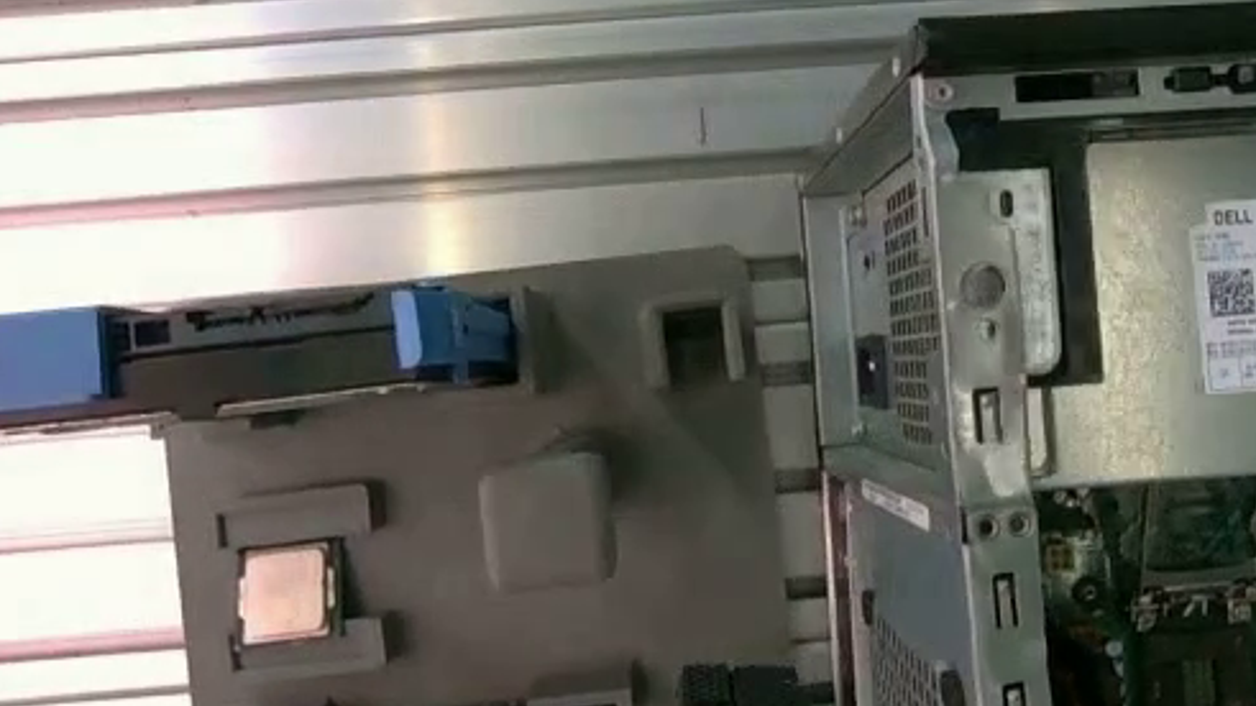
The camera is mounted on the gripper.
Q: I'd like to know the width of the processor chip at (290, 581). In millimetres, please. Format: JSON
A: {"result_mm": 34}
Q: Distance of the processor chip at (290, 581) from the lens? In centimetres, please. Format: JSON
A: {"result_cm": 35.7}
